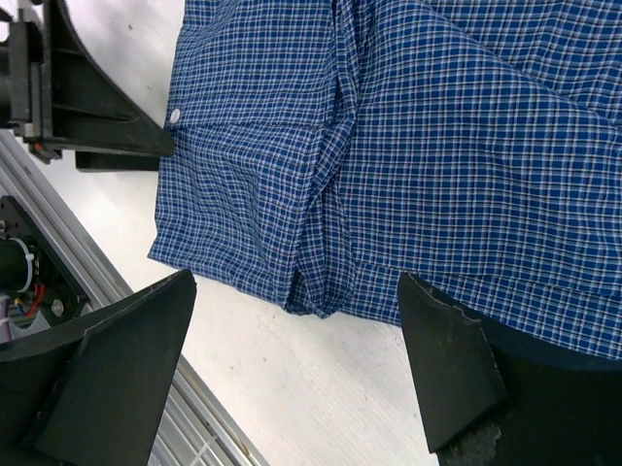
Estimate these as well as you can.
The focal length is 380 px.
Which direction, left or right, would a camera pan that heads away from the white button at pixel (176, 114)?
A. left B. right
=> B
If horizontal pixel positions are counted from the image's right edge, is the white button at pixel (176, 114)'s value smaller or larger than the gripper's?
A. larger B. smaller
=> A
